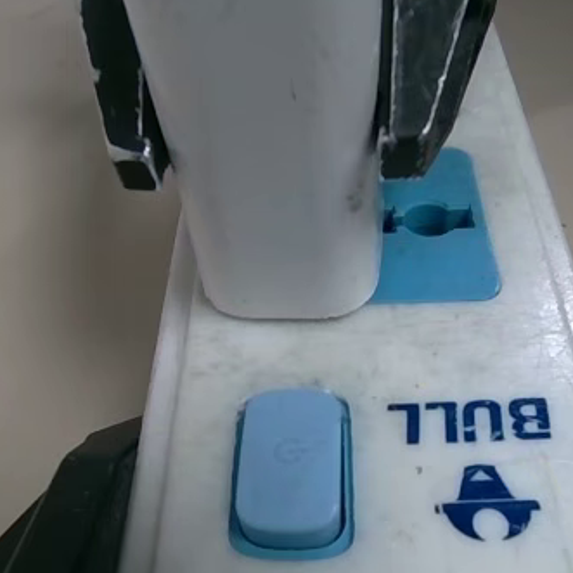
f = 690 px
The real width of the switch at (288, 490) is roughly 0.011 m.
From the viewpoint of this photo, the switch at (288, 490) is 0.071 m away.
